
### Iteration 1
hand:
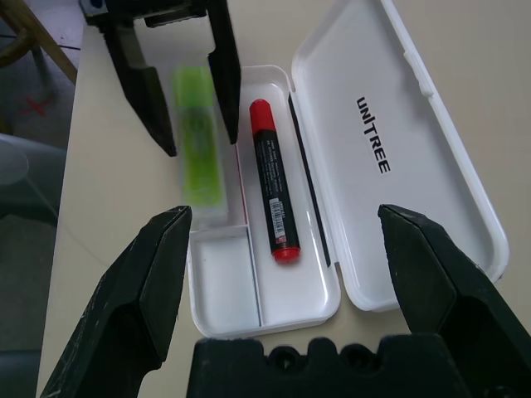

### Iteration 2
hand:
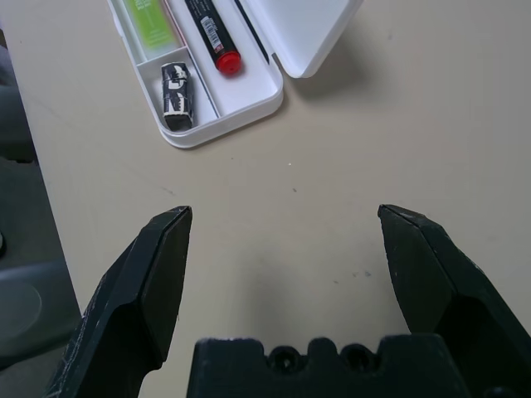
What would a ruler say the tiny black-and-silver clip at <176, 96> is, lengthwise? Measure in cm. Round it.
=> About 5 cm.
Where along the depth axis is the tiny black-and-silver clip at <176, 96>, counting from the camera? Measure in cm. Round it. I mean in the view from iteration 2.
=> About 21 cm.
